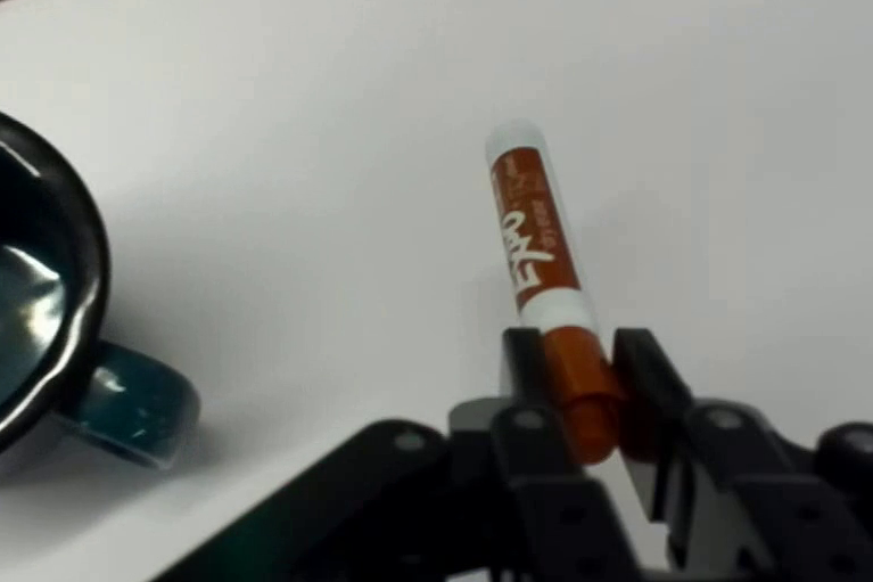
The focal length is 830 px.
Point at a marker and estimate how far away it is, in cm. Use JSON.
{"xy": [557, 309], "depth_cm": 17.7}
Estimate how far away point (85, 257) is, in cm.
21.9
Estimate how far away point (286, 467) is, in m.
0.313
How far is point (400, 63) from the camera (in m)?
0.370
